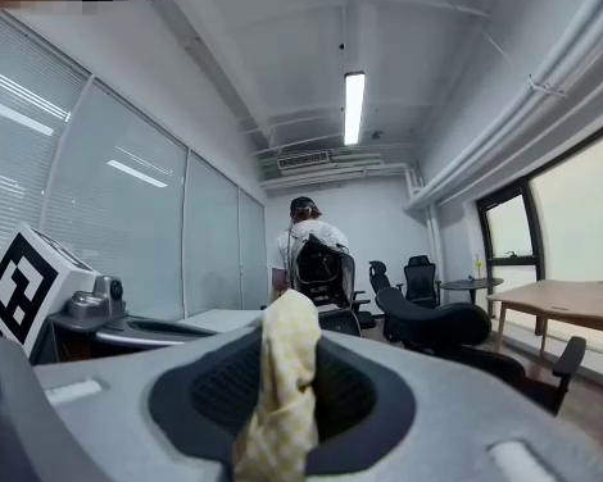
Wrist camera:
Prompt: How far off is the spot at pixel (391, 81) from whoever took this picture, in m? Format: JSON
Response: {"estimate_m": 2.198}

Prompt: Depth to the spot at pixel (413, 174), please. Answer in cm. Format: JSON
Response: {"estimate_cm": 356.7}

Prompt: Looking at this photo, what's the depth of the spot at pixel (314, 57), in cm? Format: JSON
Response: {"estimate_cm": 190.7}

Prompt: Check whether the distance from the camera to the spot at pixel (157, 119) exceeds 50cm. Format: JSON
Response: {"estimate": true}

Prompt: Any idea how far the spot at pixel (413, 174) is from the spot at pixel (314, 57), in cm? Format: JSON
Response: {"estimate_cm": 283.0}

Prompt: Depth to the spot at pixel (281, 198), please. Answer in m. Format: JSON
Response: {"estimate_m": 4.280}

